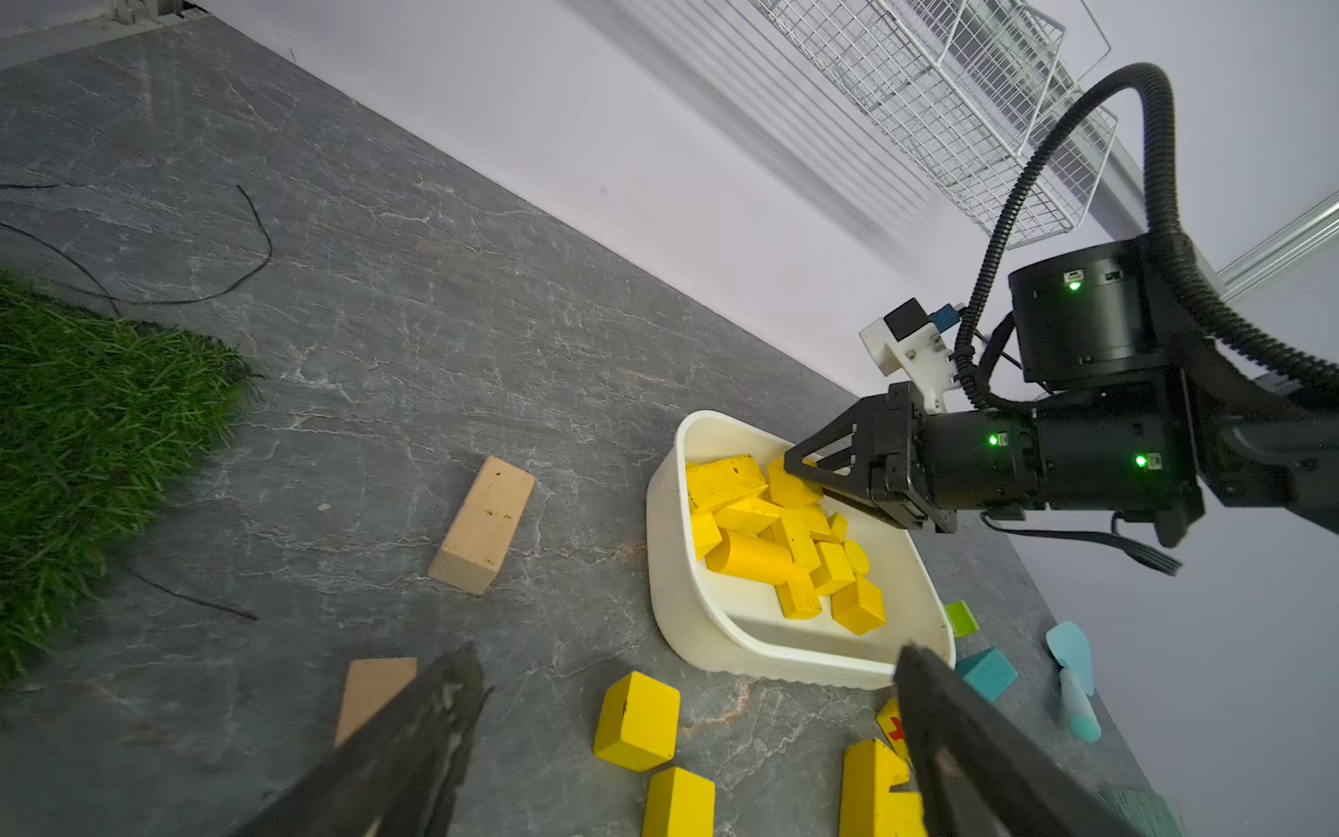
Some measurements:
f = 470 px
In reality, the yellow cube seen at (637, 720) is 39 mm wide.
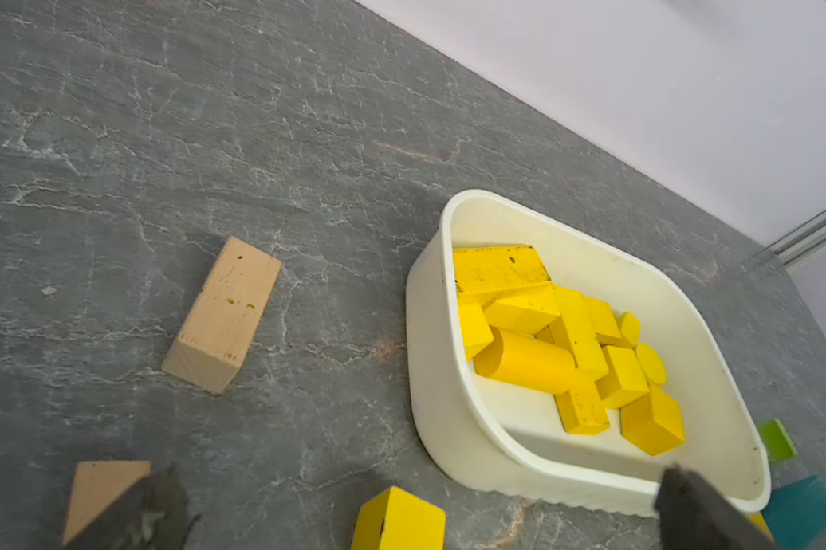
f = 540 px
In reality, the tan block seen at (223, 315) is 30 mm wide.
